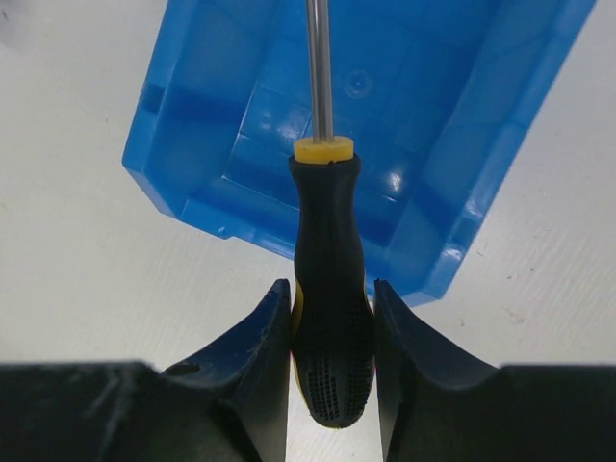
> Please identify which of the spot at (154, 360) and the spot at (413, 89) is nearest the camera.
spot at (413, 89)
> does the camera sit more than 40 centimetres from the bin seen at (183, 117)
Answer yes or no.
No
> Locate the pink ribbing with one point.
Pink ribbing not found
> closest to cam between the spot at (85, 113) and the screwdriver seen at (325, 236)?
screwdriver seen at (325, 236)
